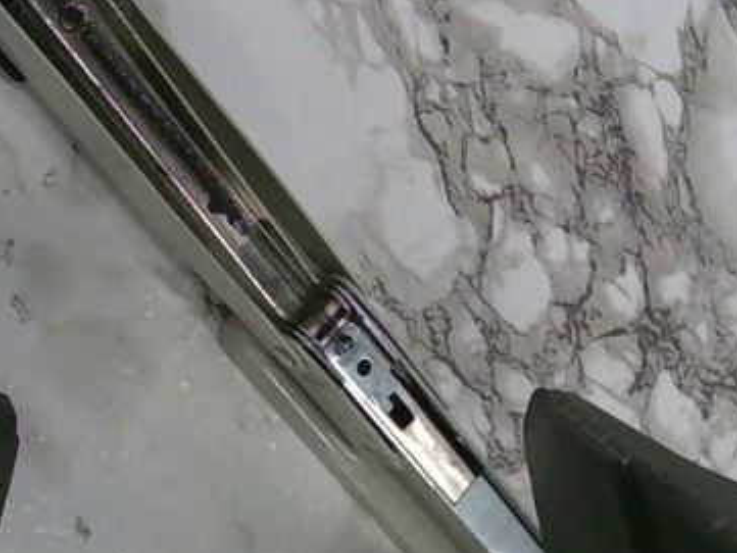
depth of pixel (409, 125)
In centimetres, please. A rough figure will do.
roughly 23 centimetres
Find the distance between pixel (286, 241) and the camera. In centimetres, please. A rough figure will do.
roughly 20 centimetres
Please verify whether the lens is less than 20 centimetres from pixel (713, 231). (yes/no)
no
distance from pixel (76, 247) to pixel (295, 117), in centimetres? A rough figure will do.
roughly 6 centimetres
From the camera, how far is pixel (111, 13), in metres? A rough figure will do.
roughly 0.17 metres
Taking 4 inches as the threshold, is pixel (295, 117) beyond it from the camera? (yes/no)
yes
